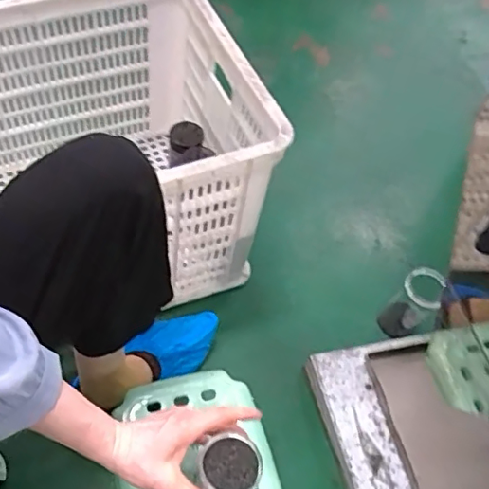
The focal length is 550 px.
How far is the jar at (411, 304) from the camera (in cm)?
87.5
